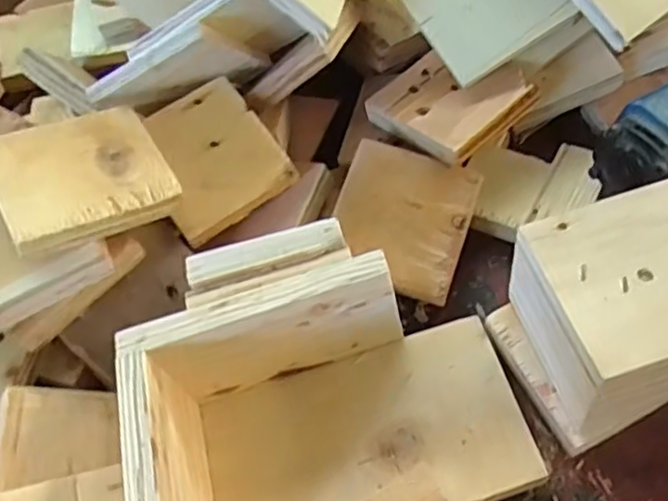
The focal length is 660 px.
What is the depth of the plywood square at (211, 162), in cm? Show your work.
Endpoints: (170, 104), (245, 217)
Actual size ~ 8.9 cm
Size in the image = sqrt((245 - 170)**2 + (217 - 104)**2) = 136 px
Distance = focal length * actual size / size in the image = 660 * 8.9 / 136 = 43.2 cm
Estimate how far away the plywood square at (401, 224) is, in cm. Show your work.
Endpoints: (439, 161), (397, 292)
Actual size ~ 8.9 cm
Size in the image = sqrt((439 - 397)**2 + (292 - 161)**2) = 138 px
Distance = focal length * actual size / size in the image = 660 * 8.9 / 138 = 42.6 cm
